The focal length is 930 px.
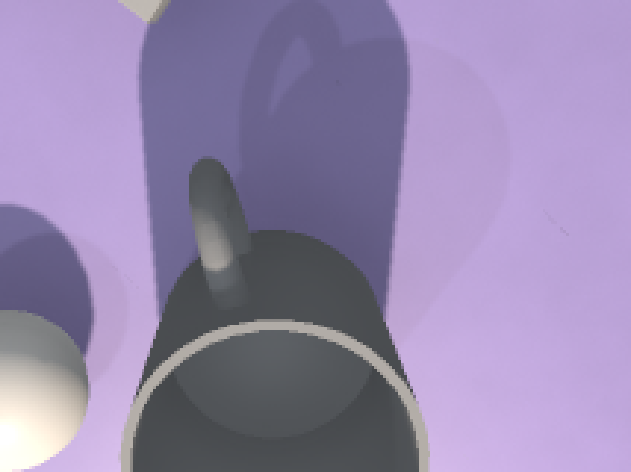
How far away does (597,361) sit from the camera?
0.359 m

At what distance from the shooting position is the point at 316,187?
0.338 metres

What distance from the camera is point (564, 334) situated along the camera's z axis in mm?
356

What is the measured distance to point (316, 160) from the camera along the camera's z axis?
0.336 m

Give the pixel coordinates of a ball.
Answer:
[7, 390]

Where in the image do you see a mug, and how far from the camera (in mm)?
(272, 414), 353 mm

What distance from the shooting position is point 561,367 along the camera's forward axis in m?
0.359
